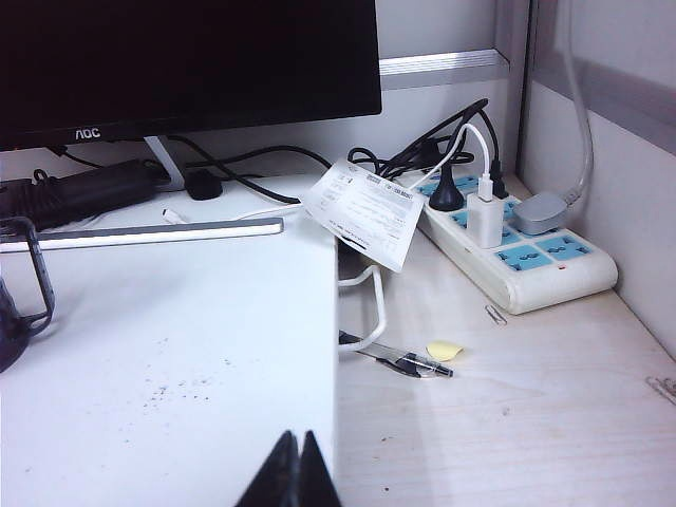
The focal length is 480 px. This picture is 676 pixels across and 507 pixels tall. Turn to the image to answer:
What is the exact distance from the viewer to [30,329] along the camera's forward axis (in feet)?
1.08

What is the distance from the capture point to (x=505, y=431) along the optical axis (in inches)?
11.58

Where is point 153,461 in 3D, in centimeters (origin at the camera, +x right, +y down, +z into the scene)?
(-9.1, 10.0, 23.0)

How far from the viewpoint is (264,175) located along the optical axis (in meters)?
0.62

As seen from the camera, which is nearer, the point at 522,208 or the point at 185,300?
the point at 185,300

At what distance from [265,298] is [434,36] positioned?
0.41 meters

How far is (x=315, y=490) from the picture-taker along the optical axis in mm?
78

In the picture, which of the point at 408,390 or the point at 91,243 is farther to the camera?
the point at 91,243

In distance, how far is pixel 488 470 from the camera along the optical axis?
272mm

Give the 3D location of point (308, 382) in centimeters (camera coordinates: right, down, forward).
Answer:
(-1.9, 7.2, 26.4)

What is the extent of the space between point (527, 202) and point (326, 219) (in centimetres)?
19.6

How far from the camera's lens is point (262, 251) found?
0.41 metres

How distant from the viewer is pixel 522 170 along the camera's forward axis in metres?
0.61

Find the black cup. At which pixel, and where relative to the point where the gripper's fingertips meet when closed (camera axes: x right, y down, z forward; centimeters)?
(26, 279), offset (-26.1, -1.4, 31.5)

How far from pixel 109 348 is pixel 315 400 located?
5.87 inches

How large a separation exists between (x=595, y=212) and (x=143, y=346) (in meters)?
0.39

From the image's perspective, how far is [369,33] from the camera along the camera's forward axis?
39.2 cm

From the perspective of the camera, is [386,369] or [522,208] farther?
[522,208]
